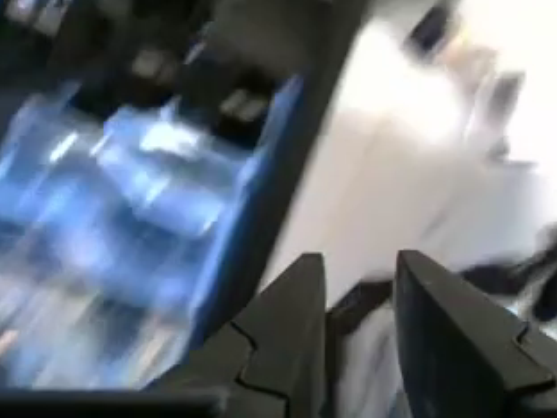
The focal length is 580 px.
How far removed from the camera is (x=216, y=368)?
0.065m

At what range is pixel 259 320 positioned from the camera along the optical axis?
77 mm

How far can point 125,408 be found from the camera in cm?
3.5

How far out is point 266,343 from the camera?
0.070 metres

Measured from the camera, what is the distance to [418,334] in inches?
3.38

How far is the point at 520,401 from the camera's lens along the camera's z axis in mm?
57
